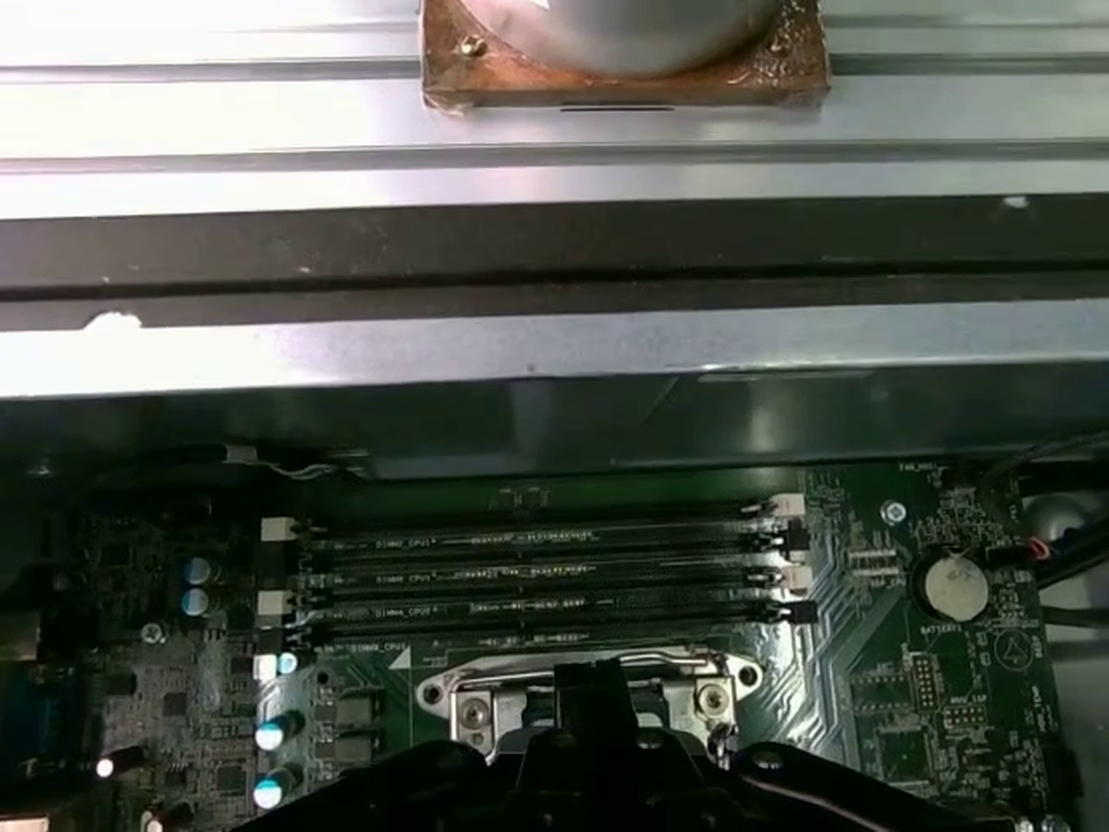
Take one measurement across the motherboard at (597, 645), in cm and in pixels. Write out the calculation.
Real size: about 29.0 cm
Edge pixels: (89, 655), (1044, 638)
Size in pixels = sqrt((1044 - 89)^2 + (655 - 638)^2) = 955 px
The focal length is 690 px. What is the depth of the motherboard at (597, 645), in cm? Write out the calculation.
Distance from the camera = focal length * real size / size in pixels = 690 * 29.0 / 955 = 21.0 cm
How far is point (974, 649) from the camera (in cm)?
21.0
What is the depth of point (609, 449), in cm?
18.4
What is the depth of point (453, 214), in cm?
7.0
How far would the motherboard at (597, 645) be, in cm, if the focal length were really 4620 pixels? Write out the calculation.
Distance from the camera = focal length * real size / size in pixels = 4620 * 29.0 / 955 = 140.3 cm
